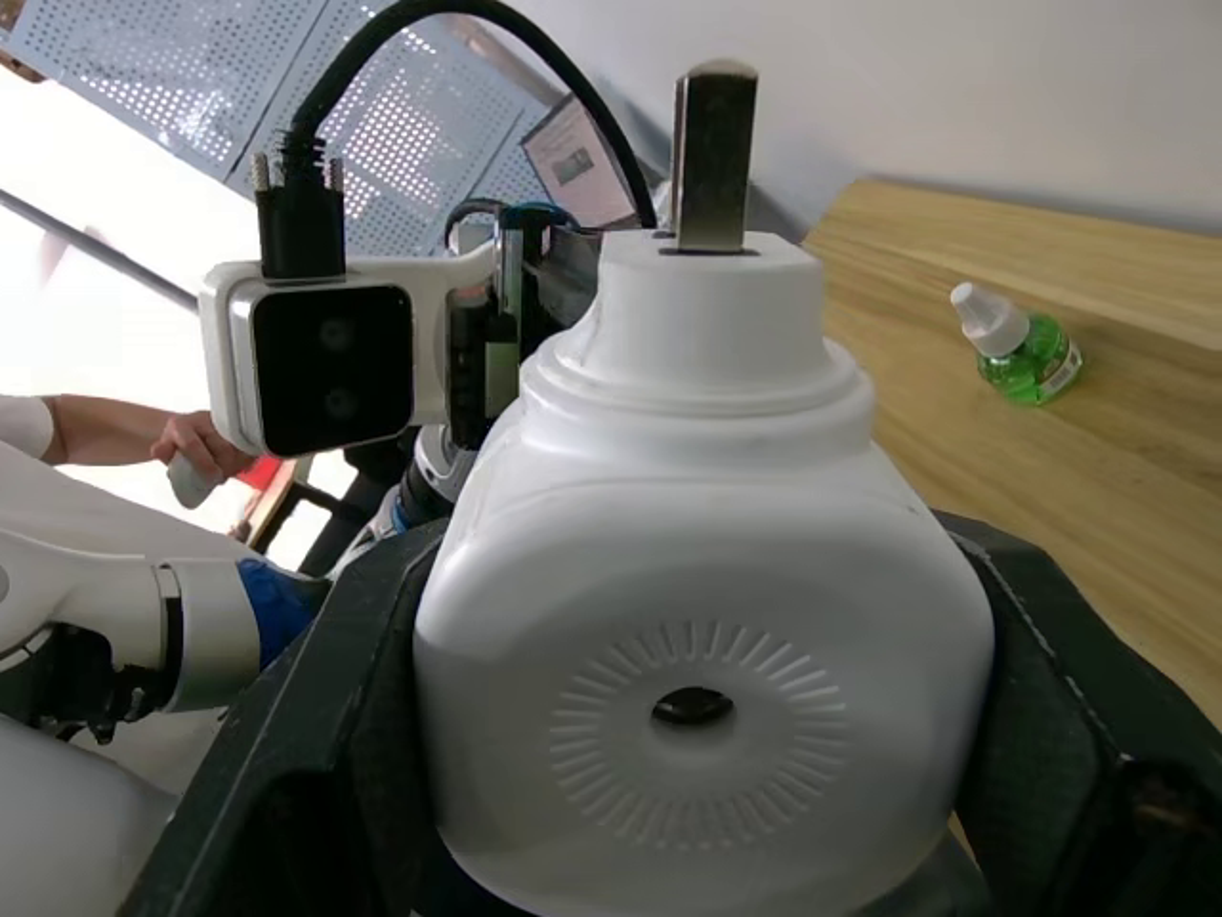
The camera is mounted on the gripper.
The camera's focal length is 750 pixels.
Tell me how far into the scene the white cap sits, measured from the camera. 16.4 in
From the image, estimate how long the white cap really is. 2.0 in
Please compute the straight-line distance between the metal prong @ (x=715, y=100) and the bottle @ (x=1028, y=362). 16.9 in
